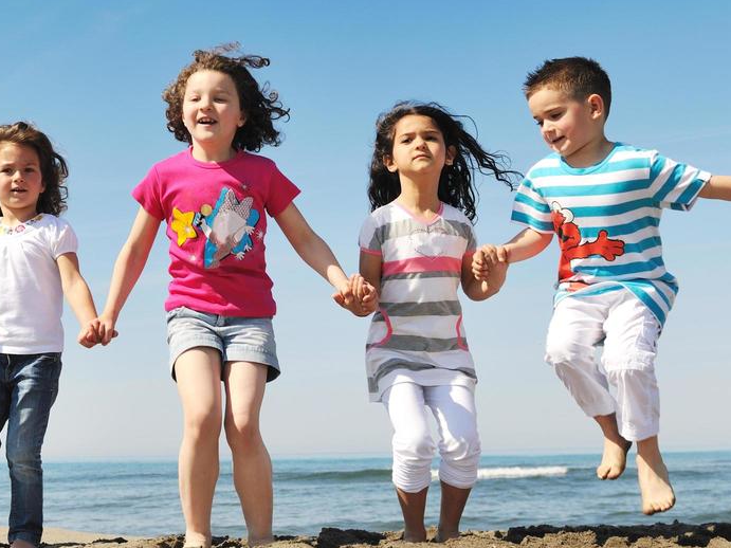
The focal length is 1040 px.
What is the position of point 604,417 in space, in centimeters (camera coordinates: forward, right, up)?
(526, 112, -67)

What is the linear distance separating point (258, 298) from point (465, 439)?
1159 mm

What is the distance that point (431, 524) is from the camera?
9.11 meters

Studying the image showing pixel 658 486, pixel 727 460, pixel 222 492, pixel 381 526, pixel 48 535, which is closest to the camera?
pixel 658 486

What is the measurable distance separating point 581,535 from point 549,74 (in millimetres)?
2309

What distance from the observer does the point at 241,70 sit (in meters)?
5.43

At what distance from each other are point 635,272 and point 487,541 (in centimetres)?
149

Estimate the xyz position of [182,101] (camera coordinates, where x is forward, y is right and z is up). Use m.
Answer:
(5.42, -0.97, 0.92)

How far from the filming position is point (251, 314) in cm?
502

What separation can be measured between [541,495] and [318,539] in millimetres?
9838

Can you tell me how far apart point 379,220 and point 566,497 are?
9.19 meters

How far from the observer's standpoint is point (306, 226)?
212 inches

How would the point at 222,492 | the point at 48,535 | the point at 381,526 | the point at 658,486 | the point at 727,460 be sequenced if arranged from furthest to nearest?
the point at 727,460
the point at 222,492
the point at 381,526
the point at 48,535
the point at 658,486

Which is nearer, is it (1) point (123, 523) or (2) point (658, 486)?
(2) point (658, 486)

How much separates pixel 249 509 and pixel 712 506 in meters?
9.09

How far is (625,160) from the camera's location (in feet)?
17.7

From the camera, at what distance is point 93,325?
16.3 feet

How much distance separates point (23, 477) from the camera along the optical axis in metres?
5.05

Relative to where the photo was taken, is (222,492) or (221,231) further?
(222,492)

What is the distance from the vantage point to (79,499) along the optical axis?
1543 centimetres

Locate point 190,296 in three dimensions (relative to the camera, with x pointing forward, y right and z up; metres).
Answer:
(4.98, -0.84, -0.11)

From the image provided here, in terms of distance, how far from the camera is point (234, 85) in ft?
17.4

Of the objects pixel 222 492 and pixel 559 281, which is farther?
pixel 222 492
